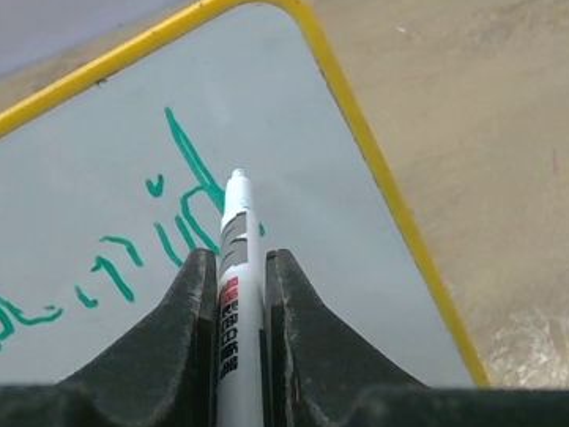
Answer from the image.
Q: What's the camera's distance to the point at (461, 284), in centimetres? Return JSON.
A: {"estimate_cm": 35.7}
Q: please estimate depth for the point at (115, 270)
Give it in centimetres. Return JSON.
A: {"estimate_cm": 23.4}
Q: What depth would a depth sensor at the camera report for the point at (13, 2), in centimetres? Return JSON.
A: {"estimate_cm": 65.0}
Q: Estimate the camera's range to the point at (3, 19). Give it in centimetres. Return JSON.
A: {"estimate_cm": 66.4}
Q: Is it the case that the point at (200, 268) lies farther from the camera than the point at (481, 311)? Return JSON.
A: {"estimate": false}
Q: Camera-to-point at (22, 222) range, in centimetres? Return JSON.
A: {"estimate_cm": 22.2}
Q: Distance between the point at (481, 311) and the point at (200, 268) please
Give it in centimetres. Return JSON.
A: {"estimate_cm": 23.2}
